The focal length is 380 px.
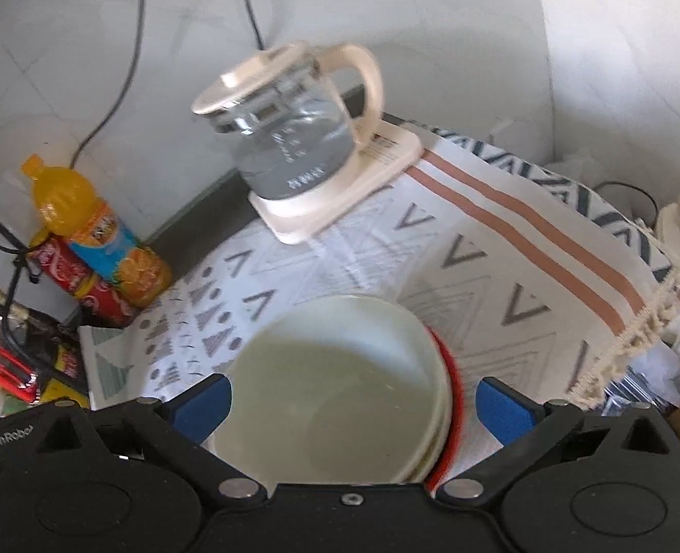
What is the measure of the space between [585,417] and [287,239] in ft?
1.352

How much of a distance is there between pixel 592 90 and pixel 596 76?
0.046 metres

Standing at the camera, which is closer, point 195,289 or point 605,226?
point 605,226

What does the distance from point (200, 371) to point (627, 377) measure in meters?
0.810

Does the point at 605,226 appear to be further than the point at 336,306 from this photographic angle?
Yes

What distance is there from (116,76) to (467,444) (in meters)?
0.584

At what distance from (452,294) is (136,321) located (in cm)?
44.3

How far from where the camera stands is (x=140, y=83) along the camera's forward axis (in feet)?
1.393

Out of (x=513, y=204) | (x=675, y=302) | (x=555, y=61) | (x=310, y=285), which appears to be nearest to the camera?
(x=675, y=302)

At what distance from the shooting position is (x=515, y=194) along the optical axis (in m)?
0.376

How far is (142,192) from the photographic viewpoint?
0.517 metres

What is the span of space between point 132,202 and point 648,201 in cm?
117.3

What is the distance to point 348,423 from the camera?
0.266 meters

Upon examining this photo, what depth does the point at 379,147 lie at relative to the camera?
487 mm

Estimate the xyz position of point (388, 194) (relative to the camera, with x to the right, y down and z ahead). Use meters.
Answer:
(0.060, -0.102, 0.460)

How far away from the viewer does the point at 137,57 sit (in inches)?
15.42

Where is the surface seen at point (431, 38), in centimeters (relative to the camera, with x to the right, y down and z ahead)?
(16.8, -45.1, 60.4)

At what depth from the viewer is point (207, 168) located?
0.552 meters

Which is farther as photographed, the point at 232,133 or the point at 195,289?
the point at 195,289

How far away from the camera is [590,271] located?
296 mm

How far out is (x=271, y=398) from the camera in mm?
265

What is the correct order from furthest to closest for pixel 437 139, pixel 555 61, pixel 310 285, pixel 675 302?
pixel 555 61 > pixel 437 139 > pixel 310 285 > pixel 675 302

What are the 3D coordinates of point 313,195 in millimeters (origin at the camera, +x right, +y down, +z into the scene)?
(-32, -96, 441)
